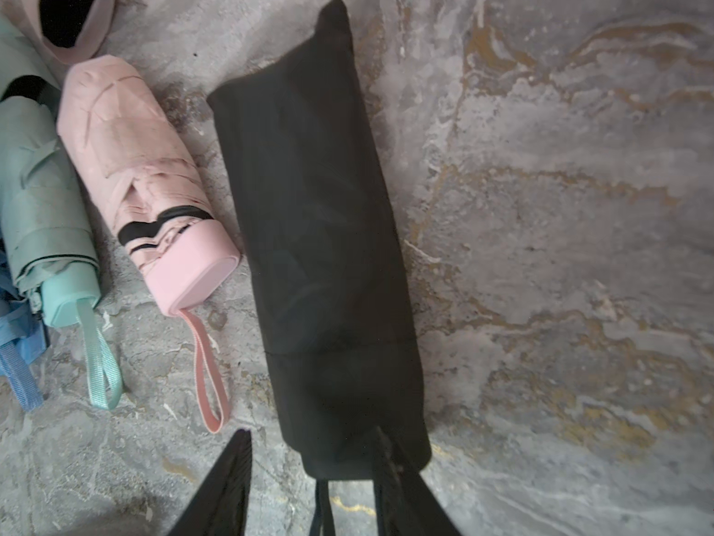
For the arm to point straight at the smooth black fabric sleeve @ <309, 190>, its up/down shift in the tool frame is 6 centimetres up.
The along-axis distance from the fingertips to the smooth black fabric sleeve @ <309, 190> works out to 7 centimetres.
